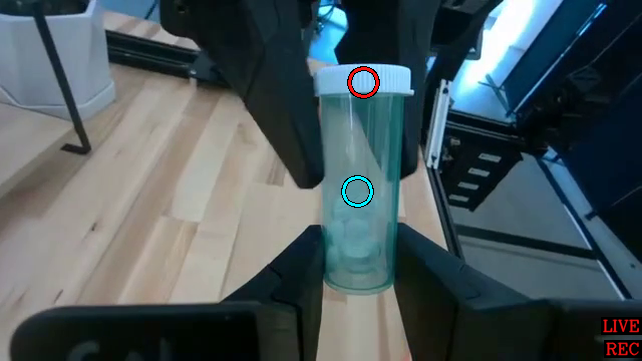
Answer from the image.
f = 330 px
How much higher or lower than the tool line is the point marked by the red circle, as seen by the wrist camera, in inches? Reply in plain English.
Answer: In the wrist camera image, the vertical offset of the point marked by the red circle from the gripper's pointing line is 2.0 inches up.
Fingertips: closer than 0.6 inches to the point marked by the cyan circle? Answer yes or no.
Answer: No.
